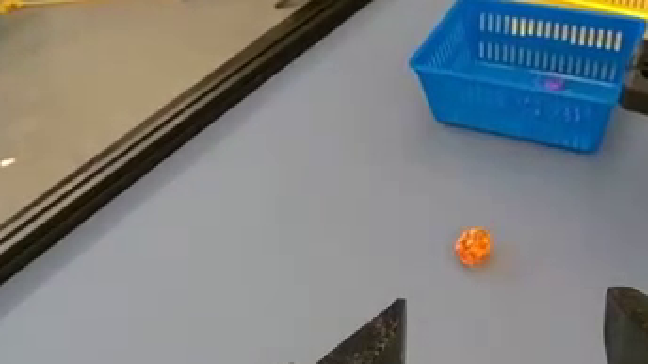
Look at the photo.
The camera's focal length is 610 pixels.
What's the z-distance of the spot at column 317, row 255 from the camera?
~0.397 metres.

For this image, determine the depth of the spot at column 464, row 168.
~0.429 metres.

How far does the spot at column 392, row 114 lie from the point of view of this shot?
~0.491 metres.

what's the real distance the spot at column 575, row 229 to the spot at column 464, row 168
~0.094 metres.

